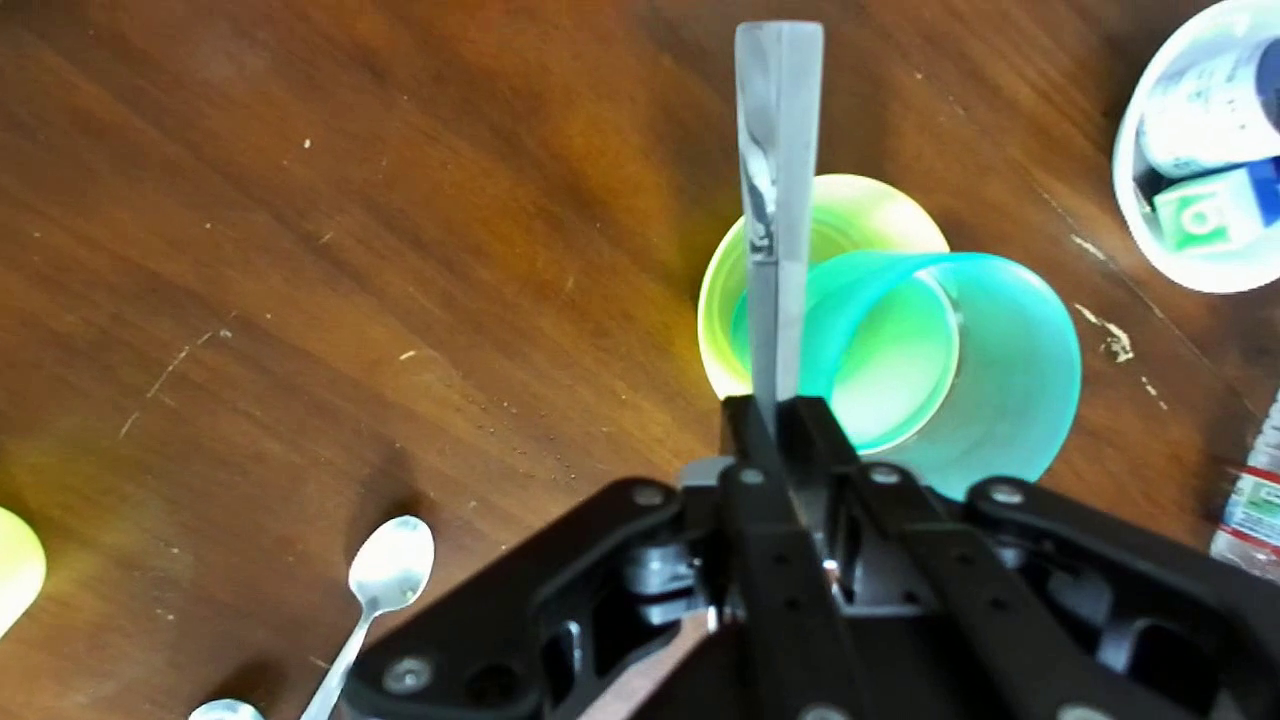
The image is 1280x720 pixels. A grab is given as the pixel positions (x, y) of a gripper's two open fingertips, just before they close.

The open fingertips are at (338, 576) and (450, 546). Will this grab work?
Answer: No

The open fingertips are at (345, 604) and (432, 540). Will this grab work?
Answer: No

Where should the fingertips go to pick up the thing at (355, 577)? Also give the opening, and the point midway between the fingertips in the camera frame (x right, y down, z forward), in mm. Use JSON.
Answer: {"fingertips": [[360, 518], [427, 601]], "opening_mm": 53, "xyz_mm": [-119, 93, 350]}

